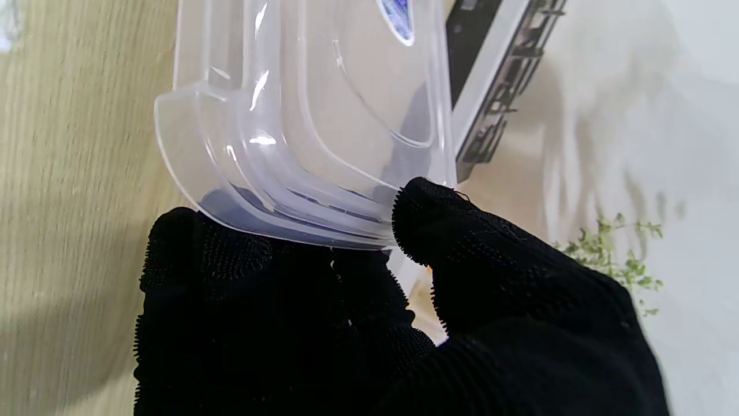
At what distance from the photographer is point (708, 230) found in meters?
0.326

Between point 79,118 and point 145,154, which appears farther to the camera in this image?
point 145,154

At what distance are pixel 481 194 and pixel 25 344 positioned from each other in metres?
0.443

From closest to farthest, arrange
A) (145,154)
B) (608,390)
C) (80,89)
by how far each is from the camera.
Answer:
(608,390) < (80,89) < (145,154)

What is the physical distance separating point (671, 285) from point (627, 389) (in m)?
0.416

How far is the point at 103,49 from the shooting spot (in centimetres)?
11.9

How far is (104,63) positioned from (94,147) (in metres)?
0.034

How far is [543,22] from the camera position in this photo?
0.402 m

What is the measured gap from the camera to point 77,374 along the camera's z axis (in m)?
0.175

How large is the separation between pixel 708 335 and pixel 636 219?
5.55 inches

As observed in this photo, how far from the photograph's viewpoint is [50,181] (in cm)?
12.3

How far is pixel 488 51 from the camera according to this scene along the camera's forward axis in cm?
42.9

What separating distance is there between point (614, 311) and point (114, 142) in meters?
0.179

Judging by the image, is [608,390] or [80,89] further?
[80,89]

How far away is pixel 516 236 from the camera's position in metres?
0.072

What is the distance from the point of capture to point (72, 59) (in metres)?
0.111

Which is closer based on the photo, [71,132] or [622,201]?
[71,132]

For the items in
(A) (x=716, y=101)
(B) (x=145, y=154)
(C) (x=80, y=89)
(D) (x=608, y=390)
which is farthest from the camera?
(A) (x=716, y=101)

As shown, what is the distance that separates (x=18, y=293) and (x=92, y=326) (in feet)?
0.158

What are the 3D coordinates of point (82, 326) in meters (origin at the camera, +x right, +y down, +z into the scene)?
(-0.145, 0.061, 0.165)

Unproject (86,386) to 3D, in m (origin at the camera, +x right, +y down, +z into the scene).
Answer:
(-0.161, 0.105, 0.184)

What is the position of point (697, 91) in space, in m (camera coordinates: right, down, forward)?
(0.361, -0.126, 0.328)

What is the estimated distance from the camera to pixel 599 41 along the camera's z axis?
0.368 m
